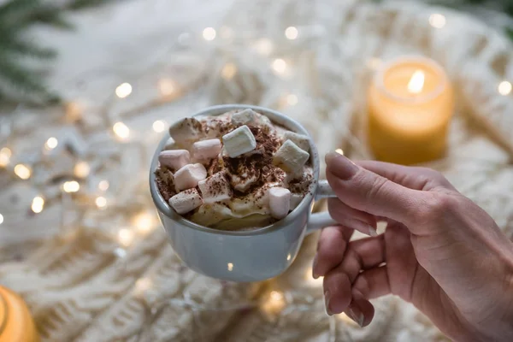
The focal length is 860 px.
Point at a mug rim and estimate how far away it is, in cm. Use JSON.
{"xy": [244, 232], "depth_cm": 47.5}
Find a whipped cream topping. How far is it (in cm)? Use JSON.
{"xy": [236, 171], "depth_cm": 48.6}
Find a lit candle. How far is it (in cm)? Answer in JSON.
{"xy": [409, 111], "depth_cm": 63.6}
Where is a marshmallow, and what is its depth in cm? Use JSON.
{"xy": [291, 158], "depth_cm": 48.7}
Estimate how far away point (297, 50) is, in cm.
74.2
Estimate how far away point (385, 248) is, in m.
0.587
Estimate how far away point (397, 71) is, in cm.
66.6
